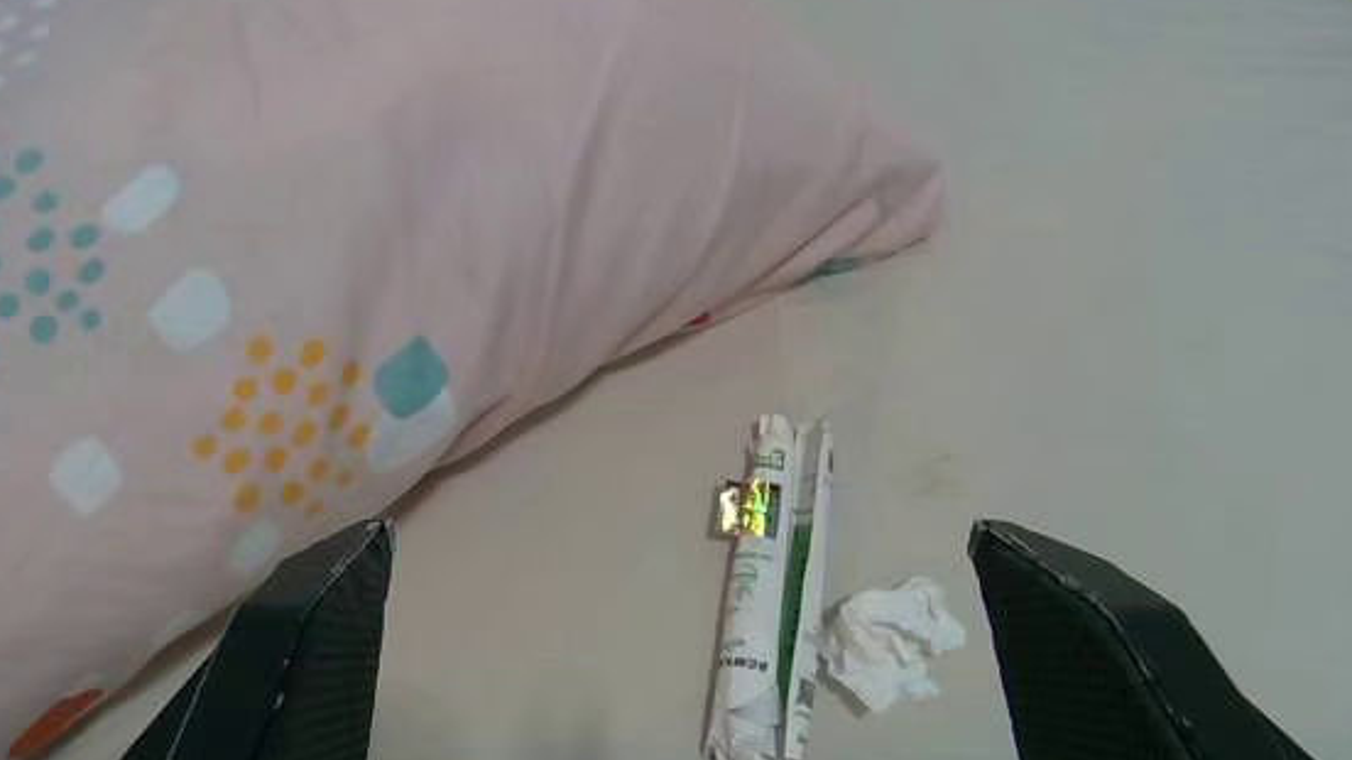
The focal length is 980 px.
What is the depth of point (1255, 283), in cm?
40.5
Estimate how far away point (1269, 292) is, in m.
0.403
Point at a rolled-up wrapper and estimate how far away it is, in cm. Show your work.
Location: (762, 599)
Edges: (723, 600), (823, 605)
Size in the image = sqrt((823 - 723)**2 + (605 - 600)**2) = 100 px
True size ~ 3.5 cm
Distance from the camera = focal length * true size / size in the image = 980 * 3.5 / 100 = 34.3 cm
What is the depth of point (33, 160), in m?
0.274
